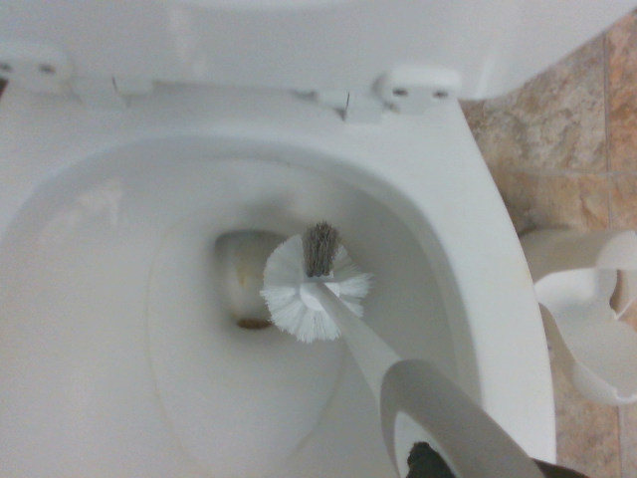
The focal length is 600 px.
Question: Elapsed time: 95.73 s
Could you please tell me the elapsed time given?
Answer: 95.73 s

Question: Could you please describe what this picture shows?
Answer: A brush with a long handle is held over the bowl of a white toilet with its seat raised, beside a tiled floor with a white holder on it.

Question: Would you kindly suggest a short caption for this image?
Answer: Cleaning a toilet bowl with a brush.

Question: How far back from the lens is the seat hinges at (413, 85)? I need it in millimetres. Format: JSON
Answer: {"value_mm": 279}

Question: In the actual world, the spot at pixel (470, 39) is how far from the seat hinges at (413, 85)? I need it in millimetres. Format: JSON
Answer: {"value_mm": 34}

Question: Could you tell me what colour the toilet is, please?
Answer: White

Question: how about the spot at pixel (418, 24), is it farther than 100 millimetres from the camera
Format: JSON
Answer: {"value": true}

